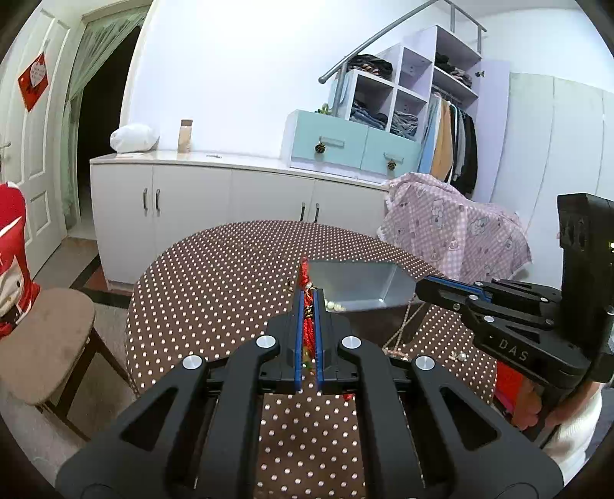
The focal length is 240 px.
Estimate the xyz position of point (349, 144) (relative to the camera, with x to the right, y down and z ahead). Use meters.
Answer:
(0.202, -0.464, 1.110)

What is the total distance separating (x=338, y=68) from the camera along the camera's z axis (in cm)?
96.6

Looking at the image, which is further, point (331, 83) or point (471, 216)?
point (331, 83)

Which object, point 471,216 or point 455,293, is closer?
point 455,293

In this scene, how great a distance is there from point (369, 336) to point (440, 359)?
0.365 ft

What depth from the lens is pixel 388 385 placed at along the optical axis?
0.056 metres

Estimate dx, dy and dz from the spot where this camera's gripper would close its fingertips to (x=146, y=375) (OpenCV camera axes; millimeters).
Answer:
(-144, 87, 17)

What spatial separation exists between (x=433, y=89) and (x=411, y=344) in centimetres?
166.4

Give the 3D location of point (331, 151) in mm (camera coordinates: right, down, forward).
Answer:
(112, -425, 1105)

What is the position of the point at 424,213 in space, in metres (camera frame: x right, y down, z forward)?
(0.528, -0.112, 0.992)

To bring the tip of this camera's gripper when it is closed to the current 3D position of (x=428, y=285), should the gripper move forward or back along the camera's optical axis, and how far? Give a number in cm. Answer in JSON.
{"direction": "forward", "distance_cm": 2.9}

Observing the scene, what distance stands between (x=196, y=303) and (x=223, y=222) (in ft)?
2.690

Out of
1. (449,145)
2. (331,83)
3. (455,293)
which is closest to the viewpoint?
(455,293)

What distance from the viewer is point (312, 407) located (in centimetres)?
16.6

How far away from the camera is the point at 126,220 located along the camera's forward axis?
2.937 feet

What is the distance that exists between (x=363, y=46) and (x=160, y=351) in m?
1.416

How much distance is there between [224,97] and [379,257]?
1290 mm

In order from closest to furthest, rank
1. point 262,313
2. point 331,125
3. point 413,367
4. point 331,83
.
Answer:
point 413,367 < point 262,313 < point 331,125 < point 331,83

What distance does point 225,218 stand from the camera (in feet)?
3.348

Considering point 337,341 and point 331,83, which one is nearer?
point 337,341

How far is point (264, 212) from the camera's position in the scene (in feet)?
3.449

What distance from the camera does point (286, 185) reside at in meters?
1.029

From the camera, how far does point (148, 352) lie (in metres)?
0.170

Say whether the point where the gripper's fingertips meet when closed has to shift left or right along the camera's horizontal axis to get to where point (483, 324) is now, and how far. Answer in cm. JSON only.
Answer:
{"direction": "right", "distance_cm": 9.6}

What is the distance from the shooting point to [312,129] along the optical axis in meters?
1.037

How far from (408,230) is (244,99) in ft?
3.861

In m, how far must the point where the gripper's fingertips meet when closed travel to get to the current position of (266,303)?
0.172
